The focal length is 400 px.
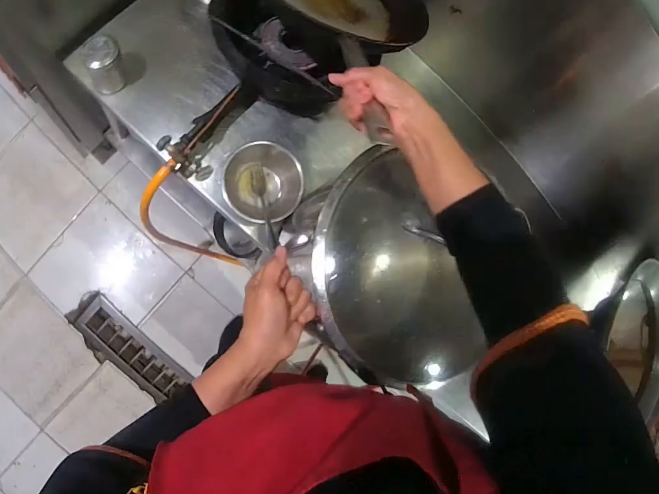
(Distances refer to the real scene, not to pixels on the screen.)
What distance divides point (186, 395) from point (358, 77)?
0.367 metres

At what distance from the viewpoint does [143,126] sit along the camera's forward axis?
629 millimetres

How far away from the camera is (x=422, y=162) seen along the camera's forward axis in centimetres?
36.4

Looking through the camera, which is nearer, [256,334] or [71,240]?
[256,334]

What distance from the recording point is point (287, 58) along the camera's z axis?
0.645m

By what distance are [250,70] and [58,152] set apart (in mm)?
957

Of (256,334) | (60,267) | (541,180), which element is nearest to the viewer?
(256,334)

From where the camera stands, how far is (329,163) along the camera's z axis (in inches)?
27.83

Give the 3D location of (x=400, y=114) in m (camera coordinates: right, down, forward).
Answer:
(0.073, -0.126, 0.373)

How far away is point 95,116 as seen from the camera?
2.907 feet

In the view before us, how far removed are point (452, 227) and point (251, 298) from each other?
0.206m

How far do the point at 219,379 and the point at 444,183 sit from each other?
0.280 metres

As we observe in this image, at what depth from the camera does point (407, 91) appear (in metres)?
0.373

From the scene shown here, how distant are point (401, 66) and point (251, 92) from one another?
353 mm

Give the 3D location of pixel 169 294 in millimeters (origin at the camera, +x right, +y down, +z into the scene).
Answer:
(-516, 166, 1233)

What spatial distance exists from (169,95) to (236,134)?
0.144 m

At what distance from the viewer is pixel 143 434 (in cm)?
34.1

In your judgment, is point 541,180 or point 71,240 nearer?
point 541,180

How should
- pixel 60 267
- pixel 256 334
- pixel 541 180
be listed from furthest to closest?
1. pixel 60 267
2. pixel 541 180
3. pixel 256 334

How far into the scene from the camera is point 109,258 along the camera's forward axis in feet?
3.776

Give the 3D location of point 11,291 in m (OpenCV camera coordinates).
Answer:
(-1.053, 0.193, 1.036)

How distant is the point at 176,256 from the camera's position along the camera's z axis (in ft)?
4.045
